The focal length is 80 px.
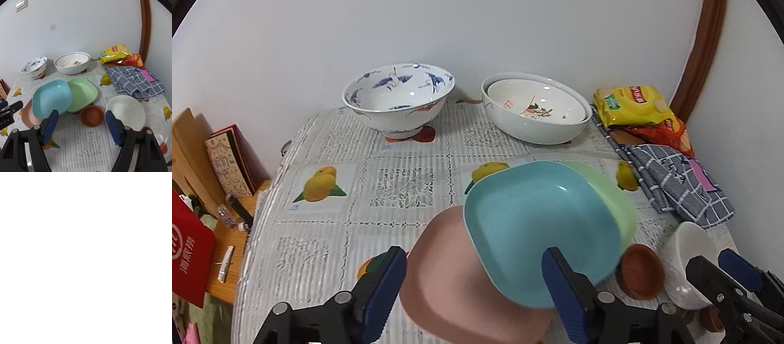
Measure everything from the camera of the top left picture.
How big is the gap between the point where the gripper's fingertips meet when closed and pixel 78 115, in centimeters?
14.0

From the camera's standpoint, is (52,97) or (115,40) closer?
(52,97)

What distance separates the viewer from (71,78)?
1.260 ft

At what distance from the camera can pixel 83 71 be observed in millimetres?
434

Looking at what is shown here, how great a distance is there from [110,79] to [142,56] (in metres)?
0.428

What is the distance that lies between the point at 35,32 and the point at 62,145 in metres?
0.590

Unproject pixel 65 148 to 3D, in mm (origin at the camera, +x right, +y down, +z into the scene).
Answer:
(-56, 175, 176)

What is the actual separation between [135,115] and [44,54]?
58.3cm

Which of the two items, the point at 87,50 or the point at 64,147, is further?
the point at 87,50

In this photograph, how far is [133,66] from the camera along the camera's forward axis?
0.373 meters

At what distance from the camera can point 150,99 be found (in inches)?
10.69

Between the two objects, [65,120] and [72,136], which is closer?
[72,136]

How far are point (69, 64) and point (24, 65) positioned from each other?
367mm

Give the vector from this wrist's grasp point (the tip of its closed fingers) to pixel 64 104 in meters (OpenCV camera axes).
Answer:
(-0.059, 0.012, 0.103)

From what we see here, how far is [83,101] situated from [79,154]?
182 millimetres

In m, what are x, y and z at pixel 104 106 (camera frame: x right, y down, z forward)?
(0.064, 0.072, 0.272)

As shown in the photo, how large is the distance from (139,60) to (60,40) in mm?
481

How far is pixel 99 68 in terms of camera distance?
17.57 inches

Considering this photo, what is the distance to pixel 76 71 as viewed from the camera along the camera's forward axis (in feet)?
1.249

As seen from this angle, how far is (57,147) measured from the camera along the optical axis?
0.575 ft

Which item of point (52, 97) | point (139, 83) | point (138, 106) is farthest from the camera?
point (139, 83)

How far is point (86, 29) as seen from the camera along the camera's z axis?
1.328ft

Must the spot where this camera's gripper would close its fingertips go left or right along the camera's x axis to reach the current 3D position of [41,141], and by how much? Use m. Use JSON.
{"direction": "left", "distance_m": 0.035}

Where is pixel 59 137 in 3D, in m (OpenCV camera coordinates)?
(-0.078, 0.153, 0.200)

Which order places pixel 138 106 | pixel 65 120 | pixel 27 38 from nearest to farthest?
pixel 138 106, pixel 65 120, pixel 27 38

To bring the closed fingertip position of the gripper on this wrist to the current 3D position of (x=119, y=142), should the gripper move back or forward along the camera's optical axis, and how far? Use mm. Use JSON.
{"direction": "back", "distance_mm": 67}

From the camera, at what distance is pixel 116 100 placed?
0.739 feet
